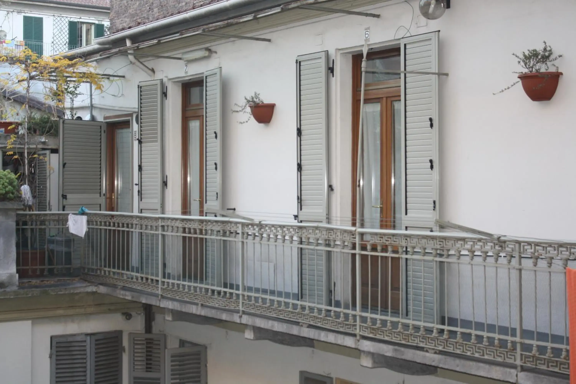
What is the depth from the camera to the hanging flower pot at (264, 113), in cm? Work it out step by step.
Edges: (249, 107), (274, 107)
True span parallel to the image plane ≈ 35.7 cm
Apparent span = 274 - 249 = 25 px
Focal length ≈ 720 px
Distance from the camera = focal length * true span / apparent span = 720 * 35.7 / 25 = 1028.2 cm
